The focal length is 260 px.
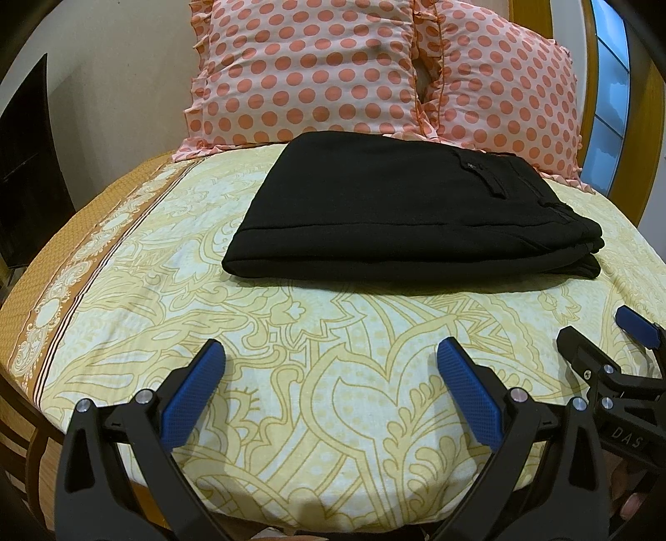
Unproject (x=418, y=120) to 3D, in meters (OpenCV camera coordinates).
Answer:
(0.157, -0.278, 0.387)

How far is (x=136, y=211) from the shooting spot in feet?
0.800

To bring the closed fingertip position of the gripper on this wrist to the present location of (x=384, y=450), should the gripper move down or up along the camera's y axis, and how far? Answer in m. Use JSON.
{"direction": "down", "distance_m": 0.034}

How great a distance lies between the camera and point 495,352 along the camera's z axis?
0.356 ft

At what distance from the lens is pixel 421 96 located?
16.90 inches

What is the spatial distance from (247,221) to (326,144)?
158 mm

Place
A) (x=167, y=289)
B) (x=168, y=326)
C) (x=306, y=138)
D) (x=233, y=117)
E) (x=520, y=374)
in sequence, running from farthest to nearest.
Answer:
1. (x=233, y=117)
2. (x=306, y=138)
3. (x=167, y=289)
4. (x=168, y=326)
5. (x=520, y=374)

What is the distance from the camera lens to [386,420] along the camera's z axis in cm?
9.0

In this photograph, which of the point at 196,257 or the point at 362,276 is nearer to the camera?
the point at 362,276

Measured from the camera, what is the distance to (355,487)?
0.228 feet

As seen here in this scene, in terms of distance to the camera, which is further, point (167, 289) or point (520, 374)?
point (167, 289)

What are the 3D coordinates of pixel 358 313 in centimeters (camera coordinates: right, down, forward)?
(1.4, 2.1, 13.1)

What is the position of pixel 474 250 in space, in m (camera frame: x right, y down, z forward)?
(0.083, -0.013, 0.133)

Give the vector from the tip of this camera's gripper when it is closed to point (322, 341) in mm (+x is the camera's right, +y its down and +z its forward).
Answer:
(-4, -2, -11)

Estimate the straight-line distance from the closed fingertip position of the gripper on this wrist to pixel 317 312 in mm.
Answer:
16

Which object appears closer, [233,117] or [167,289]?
[167,289]

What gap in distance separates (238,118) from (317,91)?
144 mm

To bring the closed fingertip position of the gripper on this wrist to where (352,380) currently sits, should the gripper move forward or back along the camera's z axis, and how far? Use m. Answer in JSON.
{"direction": "back", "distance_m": 0.026}

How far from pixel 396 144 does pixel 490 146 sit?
0.258 metres

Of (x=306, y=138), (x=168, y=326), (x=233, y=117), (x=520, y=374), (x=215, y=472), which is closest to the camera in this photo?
(x=215, y=472)

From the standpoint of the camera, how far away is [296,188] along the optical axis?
19.1cm

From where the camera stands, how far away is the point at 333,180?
203mm

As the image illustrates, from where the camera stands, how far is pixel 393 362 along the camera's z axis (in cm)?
11.0

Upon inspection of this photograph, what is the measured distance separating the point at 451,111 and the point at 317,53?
268mm

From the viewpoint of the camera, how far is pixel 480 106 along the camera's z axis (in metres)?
0.338

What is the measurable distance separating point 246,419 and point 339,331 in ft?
0.202

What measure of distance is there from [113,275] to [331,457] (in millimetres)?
205
